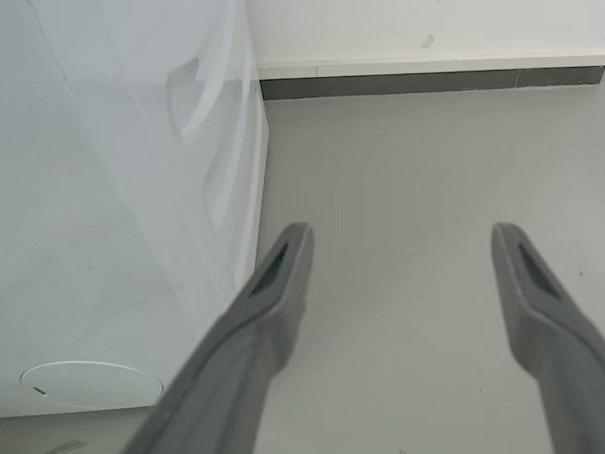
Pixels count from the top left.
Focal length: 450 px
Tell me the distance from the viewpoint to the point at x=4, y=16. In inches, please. 7.5 in
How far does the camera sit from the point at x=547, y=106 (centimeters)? 79.0 cm
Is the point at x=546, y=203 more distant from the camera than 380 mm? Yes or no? yes
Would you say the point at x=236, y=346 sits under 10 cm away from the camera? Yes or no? yes
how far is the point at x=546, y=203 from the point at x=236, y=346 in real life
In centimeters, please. 67.8 cm
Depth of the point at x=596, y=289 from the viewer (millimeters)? 531 mm
